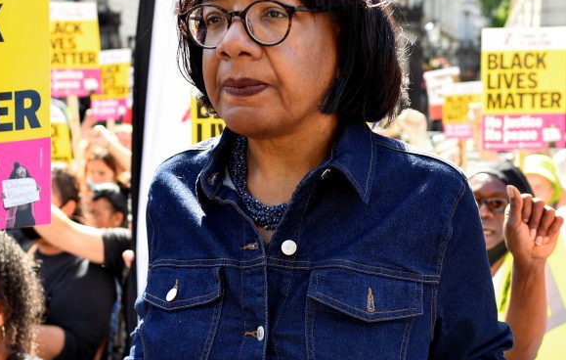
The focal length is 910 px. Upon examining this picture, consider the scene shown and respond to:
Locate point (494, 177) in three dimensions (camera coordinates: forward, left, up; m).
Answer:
(3.92, -0.91, 0.01)

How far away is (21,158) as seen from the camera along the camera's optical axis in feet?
7.02

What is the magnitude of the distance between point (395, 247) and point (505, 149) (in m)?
5.56

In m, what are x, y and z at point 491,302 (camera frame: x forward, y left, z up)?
(1.73, -0.40, -0.23)

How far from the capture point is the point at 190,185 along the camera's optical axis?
184cm

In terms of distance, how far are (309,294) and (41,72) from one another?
0.96 meters

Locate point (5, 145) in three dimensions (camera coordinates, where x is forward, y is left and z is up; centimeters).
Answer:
(213, 65, 8)

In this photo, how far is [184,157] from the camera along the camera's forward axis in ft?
6.34

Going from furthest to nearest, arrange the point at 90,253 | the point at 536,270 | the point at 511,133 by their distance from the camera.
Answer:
the point at 511,133, the point at 90,253, the point at 536,270

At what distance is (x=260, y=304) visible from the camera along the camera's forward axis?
161cm

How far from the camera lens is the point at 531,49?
275 inches

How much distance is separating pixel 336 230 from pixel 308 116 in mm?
236

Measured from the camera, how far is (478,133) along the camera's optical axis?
30.2 ft

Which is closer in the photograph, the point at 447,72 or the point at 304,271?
the point at 304,271

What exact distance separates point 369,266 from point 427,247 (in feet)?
0.39

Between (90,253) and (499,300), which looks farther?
(90,253)

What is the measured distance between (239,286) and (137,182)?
177 cm

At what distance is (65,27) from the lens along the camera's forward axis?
8465mm

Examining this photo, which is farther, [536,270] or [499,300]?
[499,300]

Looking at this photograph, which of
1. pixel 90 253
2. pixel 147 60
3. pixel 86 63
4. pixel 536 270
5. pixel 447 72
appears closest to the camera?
pixel 536 270

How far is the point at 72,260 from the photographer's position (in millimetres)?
4384

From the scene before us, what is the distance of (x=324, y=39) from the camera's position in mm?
1725

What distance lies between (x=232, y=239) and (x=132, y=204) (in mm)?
1716
